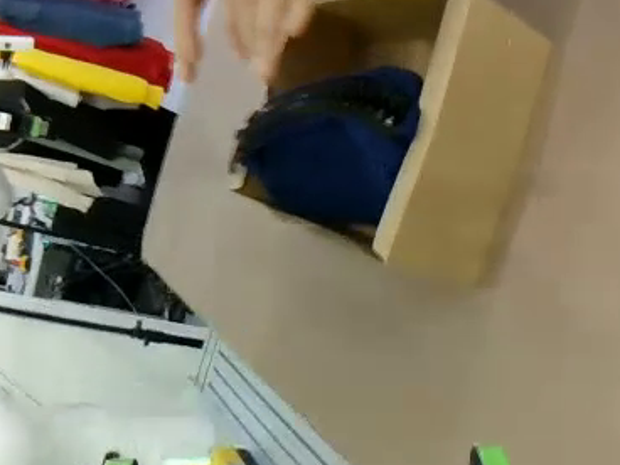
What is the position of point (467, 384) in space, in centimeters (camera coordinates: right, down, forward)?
(10.5, 10.0, 38.8)

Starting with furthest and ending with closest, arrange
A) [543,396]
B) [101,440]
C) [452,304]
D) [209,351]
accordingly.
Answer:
[209,351], [101,440], [452,304], [543,396]

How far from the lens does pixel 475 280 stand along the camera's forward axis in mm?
402

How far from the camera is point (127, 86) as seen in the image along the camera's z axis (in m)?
1.809

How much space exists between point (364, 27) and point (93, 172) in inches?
63.29

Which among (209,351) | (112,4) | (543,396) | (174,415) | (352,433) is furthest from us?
(112,4)

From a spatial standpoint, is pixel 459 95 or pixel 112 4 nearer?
pixel 459 95

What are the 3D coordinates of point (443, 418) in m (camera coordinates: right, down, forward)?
(0.092, 0.125, 0.396)

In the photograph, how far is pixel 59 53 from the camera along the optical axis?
1.711 metres

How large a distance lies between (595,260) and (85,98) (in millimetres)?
1772

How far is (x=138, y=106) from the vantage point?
1.916 metres

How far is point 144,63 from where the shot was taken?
1.850 meters

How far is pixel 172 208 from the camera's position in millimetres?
929

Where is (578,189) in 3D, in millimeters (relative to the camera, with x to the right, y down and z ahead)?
(165, -29, 352)

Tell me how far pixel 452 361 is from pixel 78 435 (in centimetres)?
61.2

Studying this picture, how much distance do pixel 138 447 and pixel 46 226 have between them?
213.1 centimetres

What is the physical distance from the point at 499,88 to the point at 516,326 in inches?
5.95

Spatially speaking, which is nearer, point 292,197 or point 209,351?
point 292,197

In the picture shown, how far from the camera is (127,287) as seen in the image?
3.344 m

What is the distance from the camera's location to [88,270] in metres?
3.301

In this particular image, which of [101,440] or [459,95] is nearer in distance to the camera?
[459,95]

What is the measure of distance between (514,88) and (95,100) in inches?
66.55

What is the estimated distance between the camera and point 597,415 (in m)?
0.303
